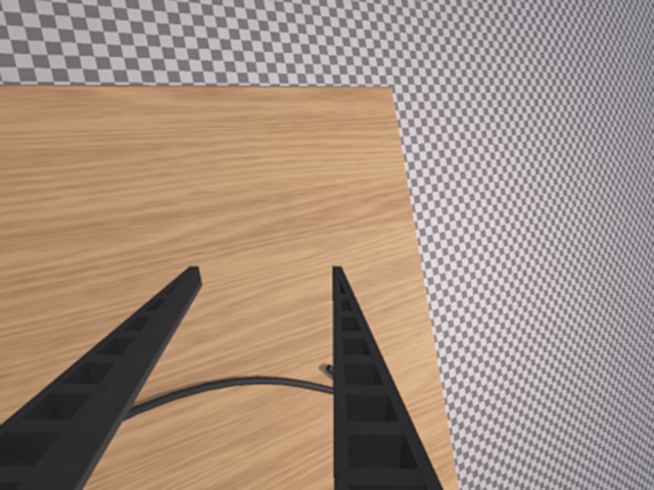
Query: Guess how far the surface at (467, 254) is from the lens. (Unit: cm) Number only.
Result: 141.8
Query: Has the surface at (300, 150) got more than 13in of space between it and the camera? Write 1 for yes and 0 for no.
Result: 0
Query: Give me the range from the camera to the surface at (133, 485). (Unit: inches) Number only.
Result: 8.1
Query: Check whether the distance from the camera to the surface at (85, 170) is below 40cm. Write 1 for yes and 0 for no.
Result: 1
